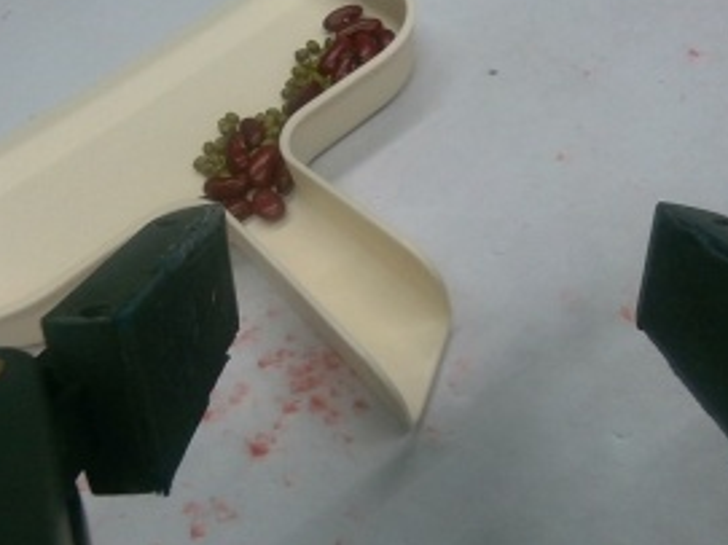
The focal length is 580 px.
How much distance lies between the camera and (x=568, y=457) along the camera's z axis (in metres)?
0.121

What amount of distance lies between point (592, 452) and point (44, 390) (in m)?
0.103

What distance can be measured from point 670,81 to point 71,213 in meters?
0.194

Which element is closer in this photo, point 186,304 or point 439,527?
point 186,304

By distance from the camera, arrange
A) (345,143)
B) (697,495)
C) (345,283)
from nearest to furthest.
1. (697,495)
2. (345,283)
3. (345,143)

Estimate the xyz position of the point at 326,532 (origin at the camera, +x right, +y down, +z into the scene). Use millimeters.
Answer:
(-8, 55, 124)

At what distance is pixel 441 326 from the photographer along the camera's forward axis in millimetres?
144

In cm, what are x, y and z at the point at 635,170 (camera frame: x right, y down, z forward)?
(7.6, -2.9, 15.8)

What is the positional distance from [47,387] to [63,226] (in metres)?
0.135

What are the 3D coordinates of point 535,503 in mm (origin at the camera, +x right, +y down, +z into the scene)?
(36, 48, 118)

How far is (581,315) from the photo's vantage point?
138mm

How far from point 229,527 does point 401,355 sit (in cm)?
5.4

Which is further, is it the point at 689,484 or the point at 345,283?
the point at 345,283

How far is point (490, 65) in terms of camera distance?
19.3 centimetres

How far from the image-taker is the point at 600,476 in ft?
0.386

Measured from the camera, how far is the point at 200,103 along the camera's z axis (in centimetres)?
21.3

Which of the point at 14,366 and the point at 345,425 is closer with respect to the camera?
the point at 14,366

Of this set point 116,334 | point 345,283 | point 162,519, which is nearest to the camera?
point 116,334

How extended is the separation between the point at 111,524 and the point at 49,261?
0.288ft

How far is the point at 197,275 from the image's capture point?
0.095 m

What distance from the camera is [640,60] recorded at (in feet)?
0.592

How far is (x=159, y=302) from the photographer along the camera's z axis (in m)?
0.082

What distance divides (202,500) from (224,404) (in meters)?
0.023
